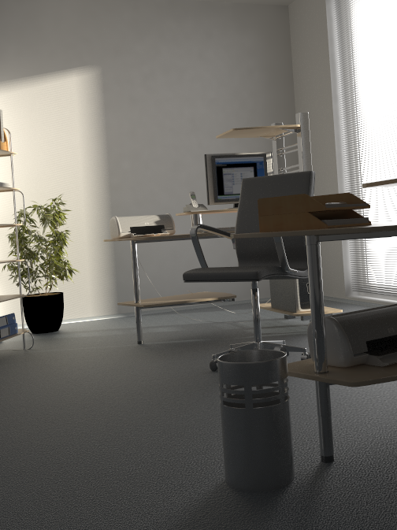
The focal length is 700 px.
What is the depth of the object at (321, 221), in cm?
237.2
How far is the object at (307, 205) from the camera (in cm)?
237.2
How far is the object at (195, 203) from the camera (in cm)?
512.9
